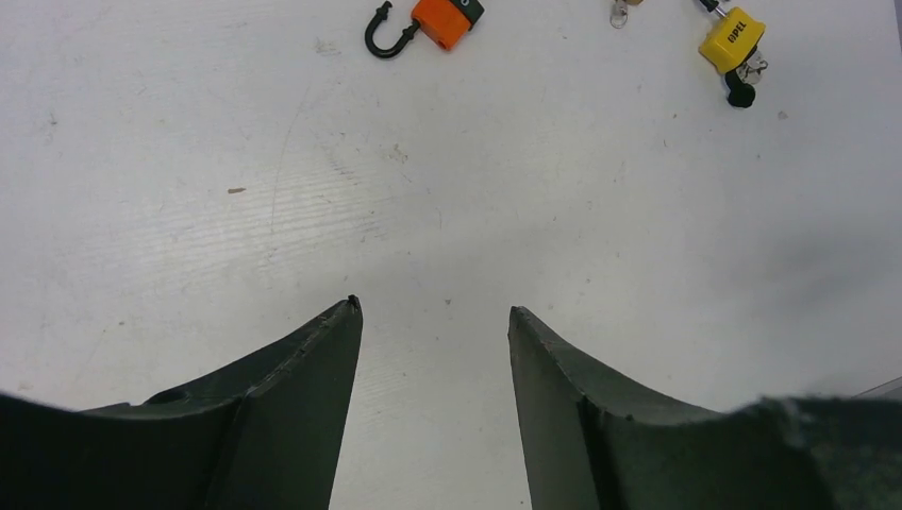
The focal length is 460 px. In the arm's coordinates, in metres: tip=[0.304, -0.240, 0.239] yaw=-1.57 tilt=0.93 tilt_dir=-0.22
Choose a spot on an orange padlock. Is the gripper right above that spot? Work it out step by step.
Orange padlock: at (443, 26)
Spot straight below the gripper: (367, 284)
Error right in the picture ≈ 0.054 m
Error up in the picture ≈ 0.203 m
Picture right, in the arm's axes = (cos(yaw), sin(yaw)) = (cos(-1.57), sin(-1.57)) = (0.001, -1.000)
Picture up, in the arm's axes = (-sin(yaw), cos(yaw)) = (1.000, 0.001)
Move = error right × picture right + error up × picture up = 0.054 × (0.001, -1.000) + 0.203 × (1.000, 0.001) = (0.203, -0.054) m
New position = tip + move = (0.304, -0.240) + (0.203, -0.054) = (0.507, -0.294) m
Length of the move = √(0.203² + (-0.054)²) = 0.210 m
Lined up (within 0.02 m)? 0.210 ≥ 0.02, so no
